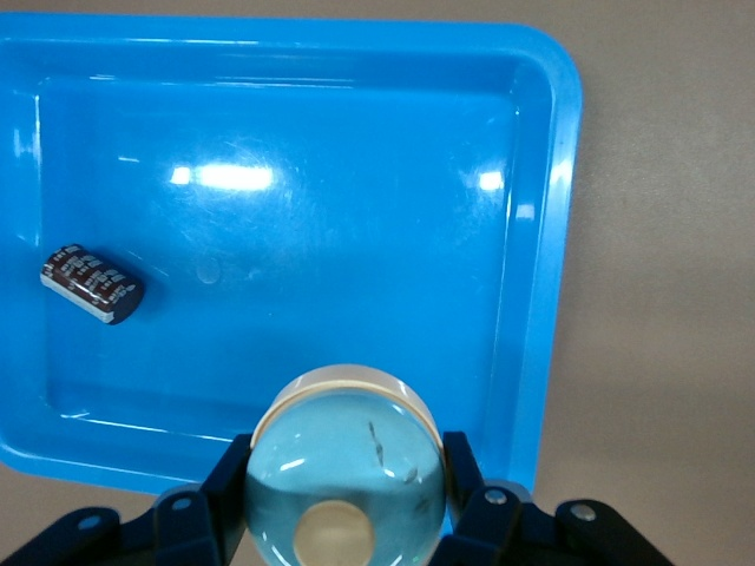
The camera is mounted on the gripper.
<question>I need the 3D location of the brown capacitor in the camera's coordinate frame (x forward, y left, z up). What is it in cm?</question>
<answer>(25.8, 16.2, -0.1)</answer>
